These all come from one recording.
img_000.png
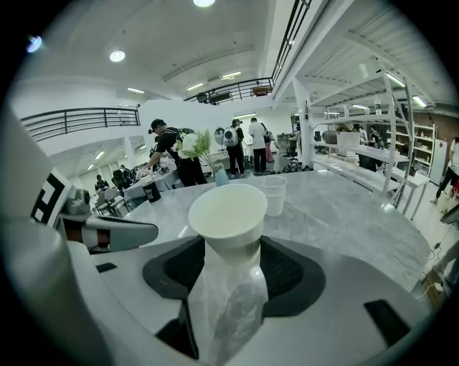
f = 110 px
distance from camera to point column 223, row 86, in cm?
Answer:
383.7 cm.
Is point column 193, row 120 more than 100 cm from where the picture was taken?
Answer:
Yes.
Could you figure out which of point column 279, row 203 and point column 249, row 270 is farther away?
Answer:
Point column 279, row 203.
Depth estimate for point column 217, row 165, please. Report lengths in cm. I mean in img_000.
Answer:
349.0 cm.
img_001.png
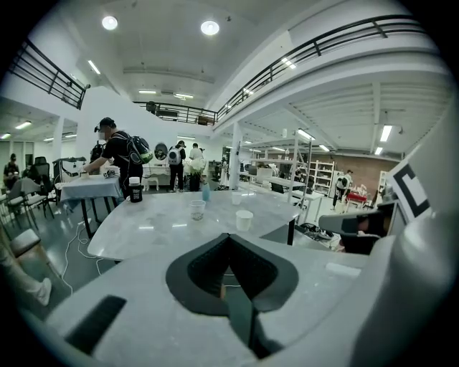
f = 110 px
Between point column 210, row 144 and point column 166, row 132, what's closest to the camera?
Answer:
Point column 166, row 132.
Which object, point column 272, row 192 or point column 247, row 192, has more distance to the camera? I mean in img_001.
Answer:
Point column 272, row 192.
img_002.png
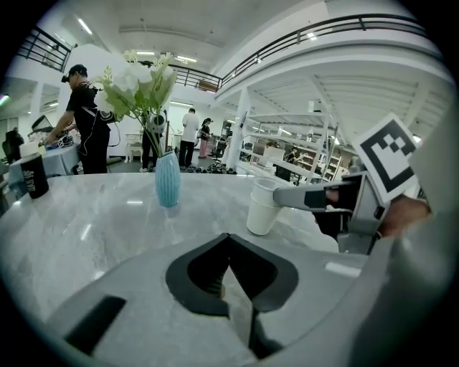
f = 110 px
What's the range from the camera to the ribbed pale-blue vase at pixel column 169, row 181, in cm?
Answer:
20.7 cm.
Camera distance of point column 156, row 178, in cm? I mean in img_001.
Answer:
301.4 cm.
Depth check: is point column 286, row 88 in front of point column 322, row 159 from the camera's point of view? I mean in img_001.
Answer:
Yes.
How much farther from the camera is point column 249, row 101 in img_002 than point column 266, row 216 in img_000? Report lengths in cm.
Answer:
217.2 cm.
